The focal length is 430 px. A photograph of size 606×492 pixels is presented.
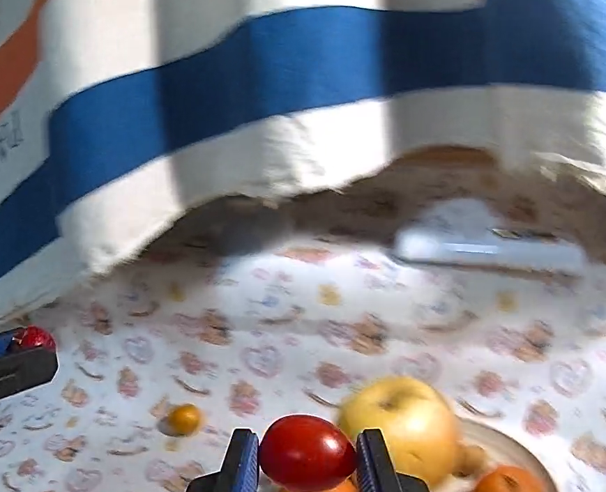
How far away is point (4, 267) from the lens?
33.8 cm

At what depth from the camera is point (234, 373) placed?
371mm

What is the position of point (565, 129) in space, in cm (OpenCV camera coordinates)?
(14.3, -7.2, 20.0)

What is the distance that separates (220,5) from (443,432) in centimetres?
30.1

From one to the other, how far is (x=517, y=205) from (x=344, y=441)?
334 millimetres

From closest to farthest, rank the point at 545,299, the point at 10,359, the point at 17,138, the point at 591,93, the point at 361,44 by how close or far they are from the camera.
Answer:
the point at 10,359 < the point at 591,93 < the point at 361,44 < the point at 545,299 < the point at 17,138

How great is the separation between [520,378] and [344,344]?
0.491ft

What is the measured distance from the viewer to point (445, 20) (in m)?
0.284

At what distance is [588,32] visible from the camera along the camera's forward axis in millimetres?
172

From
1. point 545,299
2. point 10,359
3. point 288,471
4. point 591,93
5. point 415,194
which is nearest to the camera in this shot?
point 288,471

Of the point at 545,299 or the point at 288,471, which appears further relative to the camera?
the point at 545,299

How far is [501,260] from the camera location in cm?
27.4

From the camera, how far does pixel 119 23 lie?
238mm

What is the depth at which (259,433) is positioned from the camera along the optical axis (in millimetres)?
343

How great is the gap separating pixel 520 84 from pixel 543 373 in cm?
22.4

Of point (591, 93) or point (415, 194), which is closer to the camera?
point (591, 93)

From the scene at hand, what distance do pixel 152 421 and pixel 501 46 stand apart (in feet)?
1.370

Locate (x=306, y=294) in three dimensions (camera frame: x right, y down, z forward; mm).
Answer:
(3, 37, 326)

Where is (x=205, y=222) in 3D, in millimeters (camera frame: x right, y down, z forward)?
(-83, -22, 363)

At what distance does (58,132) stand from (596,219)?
0.443 metres

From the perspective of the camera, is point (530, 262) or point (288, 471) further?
point (530, 262)

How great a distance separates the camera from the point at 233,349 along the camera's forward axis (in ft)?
1.195

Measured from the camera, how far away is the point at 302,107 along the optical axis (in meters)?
0.236
